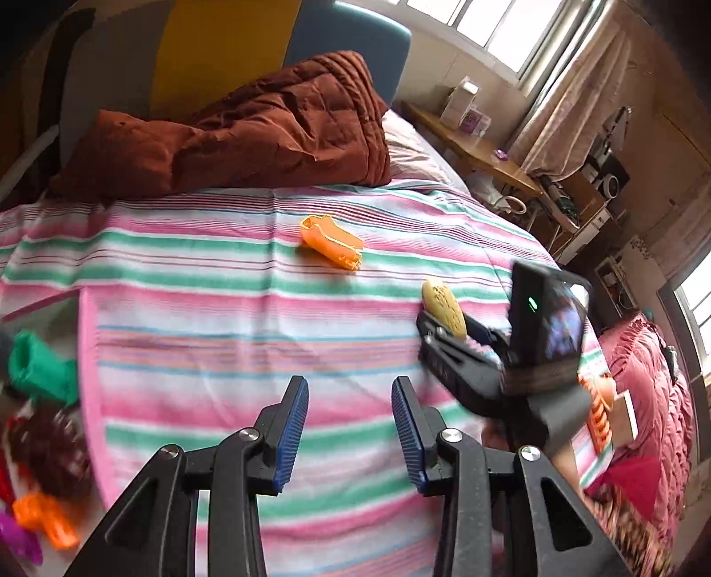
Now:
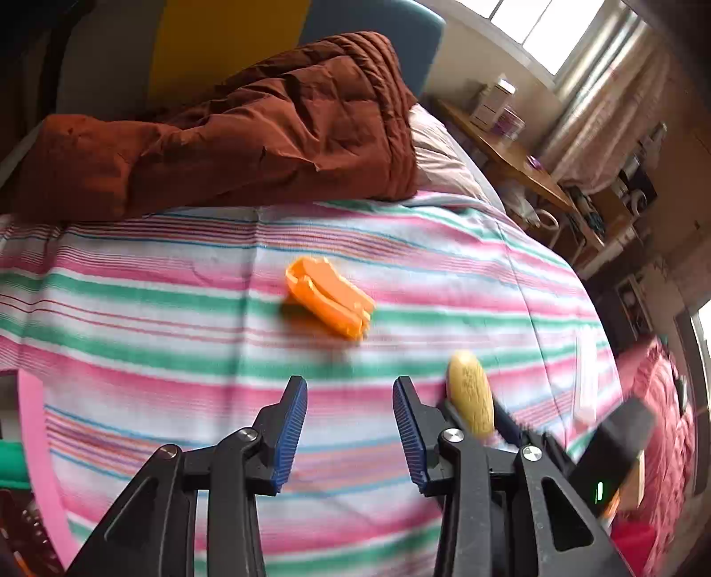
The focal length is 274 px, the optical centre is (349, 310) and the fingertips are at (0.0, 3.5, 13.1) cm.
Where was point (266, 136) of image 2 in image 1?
[278, 136]
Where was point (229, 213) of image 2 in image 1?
[251, 192]
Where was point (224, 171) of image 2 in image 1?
[250, 160]
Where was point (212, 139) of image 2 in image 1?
[240, 137]
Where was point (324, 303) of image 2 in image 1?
[329, 243]
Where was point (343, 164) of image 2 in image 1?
[333, 156]
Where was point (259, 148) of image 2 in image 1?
[274, 144]
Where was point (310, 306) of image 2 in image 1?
[318, 247]
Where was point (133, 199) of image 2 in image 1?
[178, 178]
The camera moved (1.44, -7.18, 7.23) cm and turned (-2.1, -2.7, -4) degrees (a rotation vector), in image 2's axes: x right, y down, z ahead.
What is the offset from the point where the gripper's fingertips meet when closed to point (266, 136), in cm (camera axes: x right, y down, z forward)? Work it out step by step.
Match in image 1: (278, 136)
Lens distortion: large, but it mostly cancels out here
Corrected for the turn = (278, 136) rotated by (2.1, 2.7, 4) degrees = (303, 119)
Shift in x = 303 - 266 = 37 px
Pixels from centre = 303 - 349 = -46 px
Depth = (focal length * move right - pixels from centre * move ahead) / shift = (274 * 1.44 - (-46) * 7.23) / 37 = (394.56 - (-332.58)) / 37 = 727.14 / 37 = 19.7 cm
Right of the camera ≈ -7.3 cm
Down from the camera ≈ -15.2 cm
Offset = (right, down, depth) - fingertips = (-7.3, -15.2, 19.7) - (0.0, 3.5, 13.1) = (-7.3, -18.7, 6.6) cm
Between the fingers? no
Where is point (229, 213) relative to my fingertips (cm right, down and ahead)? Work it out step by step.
Match in image 1: (251, 192)
Lens distortion: large, but it mostly cancels out here
Corrected for the turn = (251, 192) rotated by (2.1, 2.7, 4) degrees = (273, 176)
Shift in x = 273 - 229 = 44 px
Pixels from centre = 273 - 349 = -76 px
Depth = (focal length * move right - pixels from centre * move ahead) / shift = (274 * 1.44 - (-76) * 7.23) / 44 = (394.56 - (-549.48)) / 44 = 944.04 / 44 = 21.5 cm
Right of the camera ≈ -10.6 cm
Down from the camera ≈ -8.6 cm
Offset = (right, down, depth) - fingertips = (-10.6, -8.6, 21.5) - (0.0, 3.5, 13.1) = (-10.6, -12.1, 8.4) cm
Between the fingers? no
